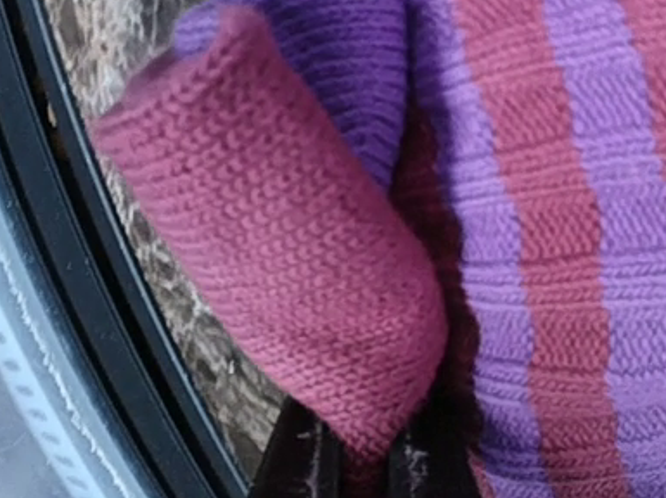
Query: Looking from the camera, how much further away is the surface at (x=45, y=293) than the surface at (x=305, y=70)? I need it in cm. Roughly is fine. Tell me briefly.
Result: Around 10 centimeters, I think.
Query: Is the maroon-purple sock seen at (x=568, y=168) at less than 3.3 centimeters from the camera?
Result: No
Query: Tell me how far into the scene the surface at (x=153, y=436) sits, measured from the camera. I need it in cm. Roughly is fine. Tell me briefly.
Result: 16 centimeters.
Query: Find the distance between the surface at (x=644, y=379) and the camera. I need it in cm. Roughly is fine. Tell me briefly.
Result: Looks like 6 centimeters.
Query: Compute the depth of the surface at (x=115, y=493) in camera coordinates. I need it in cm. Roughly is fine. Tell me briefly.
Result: Roughly 19 centimeters from the viewpoint.
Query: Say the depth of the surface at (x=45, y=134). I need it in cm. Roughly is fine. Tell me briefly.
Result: Around 14 centimeters.
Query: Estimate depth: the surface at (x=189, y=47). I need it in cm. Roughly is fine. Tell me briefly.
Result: 6 centimeters.
